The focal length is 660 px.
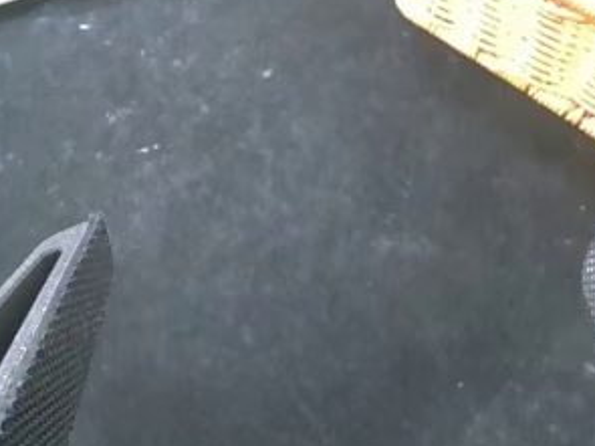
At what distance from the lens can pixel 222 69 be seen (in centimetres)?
35.6

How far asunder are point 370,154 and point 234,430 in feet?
0.47

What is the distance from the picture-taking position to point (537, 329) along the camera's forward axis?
0.875 ft

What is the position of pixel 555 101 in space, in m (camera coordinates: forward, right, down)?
(0.316, 0.123, -0.057)

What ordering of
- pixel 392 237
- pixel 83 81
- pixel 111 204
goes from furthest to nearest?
pixel 83 81, pixel 111 204, pixel 392 237

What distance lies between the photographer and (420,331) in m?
0.27

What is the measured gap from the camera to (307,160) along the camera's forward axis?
320mm

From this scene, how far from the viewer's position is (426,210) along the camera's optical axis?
0.30m

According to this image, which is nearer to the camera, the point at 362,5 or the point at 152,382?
the point at 152,382

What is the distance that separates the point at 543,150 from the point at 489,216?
0.04 metres

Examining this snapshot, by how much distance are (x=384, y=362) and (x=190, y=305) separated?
8.8 centimetres

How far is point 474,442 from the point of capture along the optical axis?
0.813 ft

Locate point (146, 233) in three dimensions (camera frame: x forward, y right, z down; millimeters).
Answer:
(309, -71, 5)

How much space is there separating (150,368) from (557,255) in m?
0.18

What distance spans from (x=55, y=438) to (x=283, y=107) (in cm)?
25.4

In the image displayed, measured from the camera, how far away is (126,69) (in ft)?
1.19

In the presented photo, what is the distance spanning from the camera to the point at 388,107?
331 millimetres

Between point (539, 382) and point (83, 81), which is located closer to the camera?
point (539, 382)

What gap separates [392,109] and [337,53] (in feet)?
0.16

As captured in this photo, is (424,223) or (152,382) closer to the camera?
(152,382)

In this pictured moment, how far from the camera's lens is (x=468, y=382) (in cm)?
26.0

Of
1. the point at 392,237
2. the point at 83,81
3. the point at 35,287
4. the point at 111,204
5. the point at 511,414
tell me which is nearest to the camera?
the point at 35,287

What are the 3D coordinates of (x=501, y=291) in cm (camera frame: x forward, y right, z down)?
(27.7, 8.7, 2.9)
